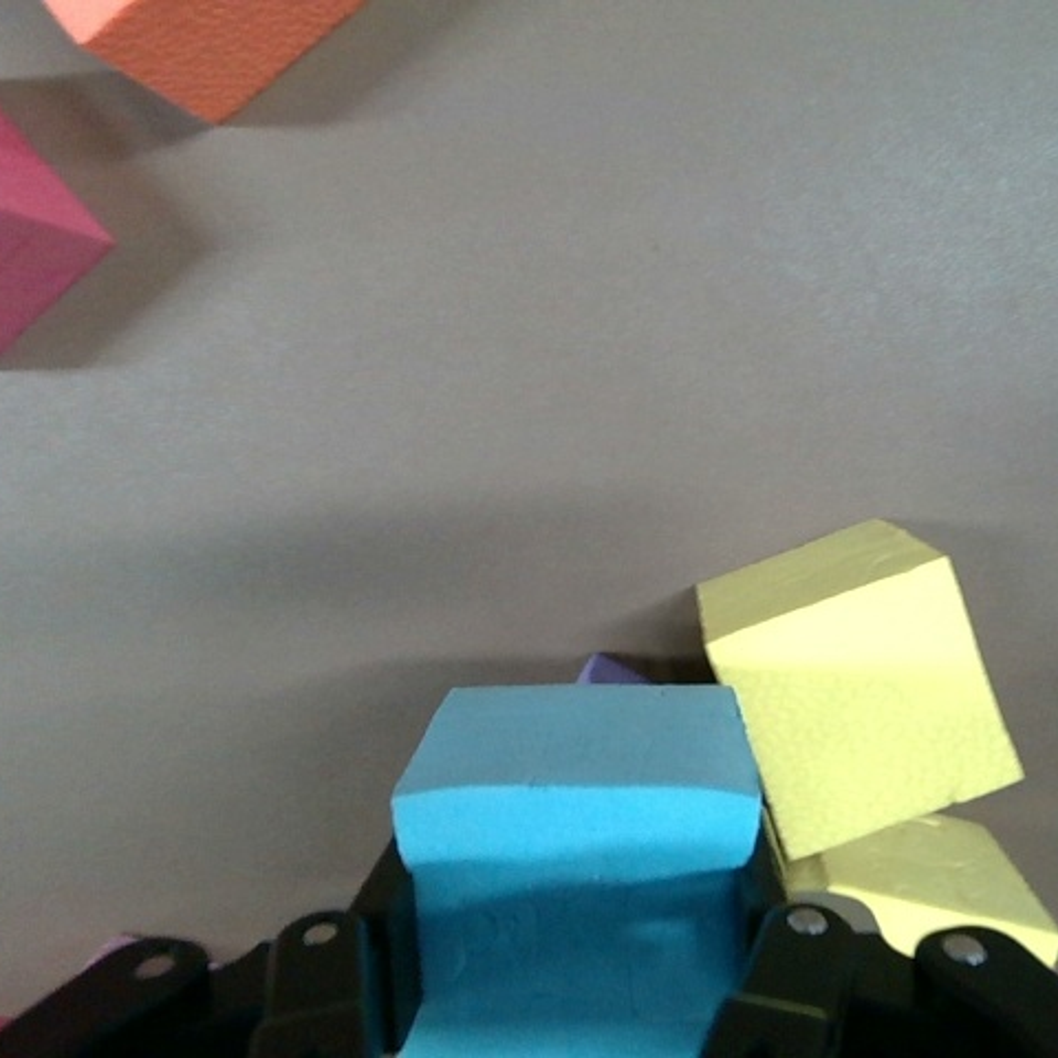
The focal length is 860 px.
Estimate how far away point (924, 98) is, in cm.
24.1
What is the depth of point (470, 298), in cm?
25.3
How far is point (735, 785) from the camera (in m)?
0.134
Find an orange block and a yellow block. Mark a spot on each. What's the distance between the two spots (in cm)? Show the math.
Orange block: at (203, 54), depth ≈ 21.5 cm
Yellow block: at (840, 640), depth ≈ 20.2 cm
Difference in the image plane ≈ 21.6 cm
Depth difference = 21.5 - 20.2 = 1.3 cm
Total distance = √(difference in the image plane² + depth difference²) = √(21.6² + 1.3²) = 21.6 cm
